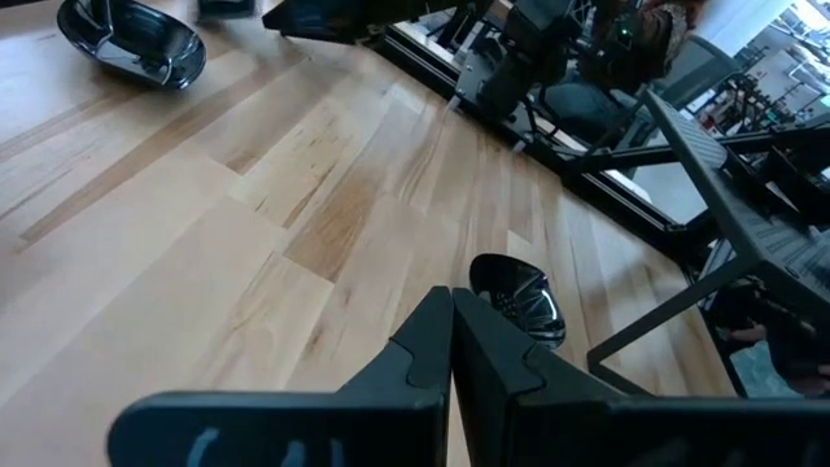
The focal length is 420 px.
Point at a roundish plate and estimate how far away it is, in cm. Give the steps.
Position in the image: (520, 297)
Edge pixels: (476, 255), (565, 327)
Apparent span = sqrt((565 - 476)^2 + (327 - 255)^2) = 114 px
Actual span ≈ 8.8 cm
Distance = focal length * actual span / apparent span = 420 * 8.8 / 114 = 32.4 cm
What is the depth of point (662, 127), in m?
0.406
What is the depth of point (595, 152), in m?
0.583
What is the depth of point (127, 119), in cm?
26.7
